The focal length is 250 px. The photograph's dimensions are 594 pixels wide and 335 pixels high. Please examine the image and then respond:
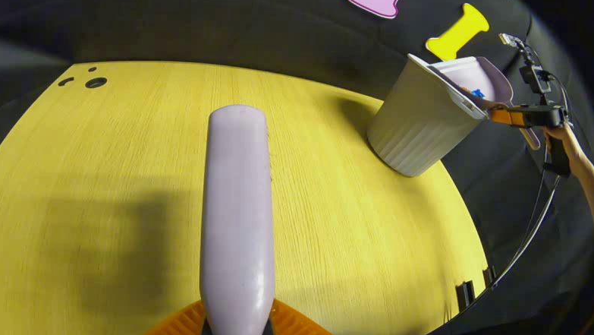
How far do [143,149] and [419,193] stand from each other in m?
0.59

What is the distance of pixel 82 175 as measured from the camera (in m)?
0.25

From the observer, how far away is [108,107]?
35.3 cm

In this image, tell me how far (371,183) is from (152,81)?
0.54 metres

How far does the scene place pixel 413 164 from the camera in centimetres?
52.8

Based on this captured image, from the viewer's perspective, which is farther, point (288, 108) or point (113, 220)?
point (288, 108)

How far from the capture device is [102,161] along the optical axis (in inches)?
11.03

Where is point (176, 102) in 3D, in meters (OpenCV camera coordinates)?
(-0.233, -0.154, 0.428)

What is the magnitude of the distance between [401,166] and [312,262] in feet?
1.16

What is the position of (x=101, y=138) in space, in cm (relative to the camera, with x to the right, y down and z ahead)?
(-31.6, -6.5, 30.4)

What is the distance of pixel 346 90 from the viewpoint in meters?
0.76

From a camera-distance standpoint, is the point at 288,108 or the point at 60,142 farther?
the point at 288,108

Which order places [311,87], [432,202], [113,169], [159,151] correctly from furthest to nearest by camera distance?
[311,87] → [432,202] → [159,151] → [113,169]

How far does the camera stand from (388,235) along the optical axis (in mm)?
403

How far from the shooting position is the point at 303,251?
1.044 ft

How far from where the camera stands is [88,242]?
199 millimetres

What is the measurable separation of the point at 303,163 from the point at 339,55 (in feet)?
1.35
